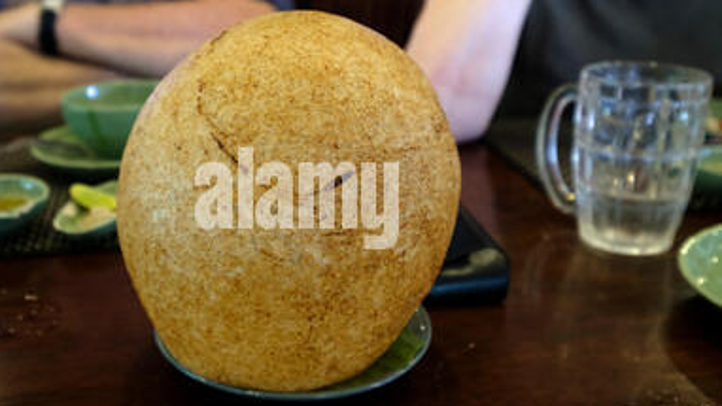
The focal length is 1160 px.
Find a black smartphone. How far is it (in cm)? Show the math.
Location: (471, 267)
Edges: (465, 303), (479, 223)
Apparent size = sqrt((479 - 465)^2 + (303 - 223)^2) = 81 px
Real size ≈ 4.5 cm
Depth = focal length * real size / apparent size = 1160 * 4.5 / 81 = 64.4 cm
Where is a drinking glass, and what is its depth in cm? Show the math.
Location: (628, 152)
Edges: (605, 250), (647, 63)
Apparent size = sqrt((647 - 605)^2 + (250 - 63)^2) = 192 px
Real size ≈ 12.5 cm
Depth = focal length * real size / apparent size = 1160 * 12.5 / 192 = 75.5 cm
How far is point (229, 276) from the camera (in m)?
0.525
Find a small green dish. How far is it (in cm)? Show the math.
Location: (346, 388)
Edges: (176, 369), (426, 352)
Apparent size = sqrt((426 - 176)^2 + (369 - 352)^2) = 251 px
Real size ≈ 12.4 cm
Depth = focal length * real size / apparent size = 1160 * 12.4 / 251 = 57.3 cm
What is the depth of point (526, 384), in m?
0.586
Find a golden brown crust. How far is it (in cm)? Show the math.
Location: (286, 272)
Edges: (240, 386), (331, 16)
Apparent size = sqrt((331 - 240)^2 + (386 - 16)^2) = 381 px
Real size ≈ 17.4 cm
Depth = focal length * real size / apparent size = 1160 * 17.4 / 381 = 53.0 cm
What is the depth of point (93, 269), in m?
0.708
